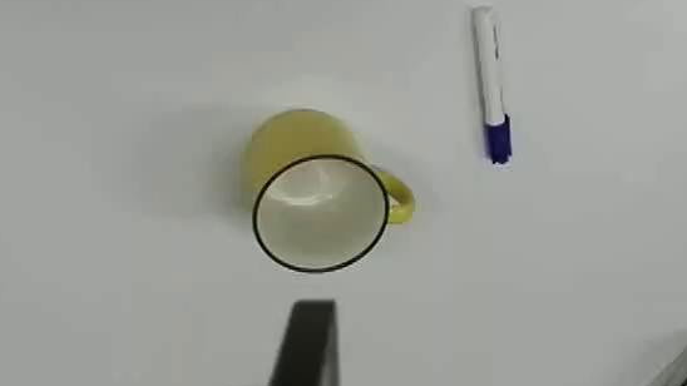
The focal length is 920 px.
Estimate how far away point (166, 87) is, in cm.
65.1
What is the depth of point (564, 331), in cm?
89.5
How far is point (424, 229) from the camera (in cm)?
78.2
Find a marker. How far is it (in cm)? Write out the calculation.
Pixel: (488, 48)
Edges: (483, 6), (501, 163)
Span in the image = √((501 - 483)² + (163 - 6)²) = 158 px
True span ≈ 12.9 cm
Depth = focal length · true span / span in the image = 920 · 12.9 / 158 = 75.1 cm
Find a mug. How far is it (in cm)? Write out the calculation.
Pixel: (326, 198)
Edges: (252, 135), (367, 250)
Span in the image = √((367 - 252)² + (250 - 135)²) = 163 px
True span ≈ 12.0 cm
Depth = focal length · true span / span in the image = 920 · 12.0 / 163 = 67.7 cm
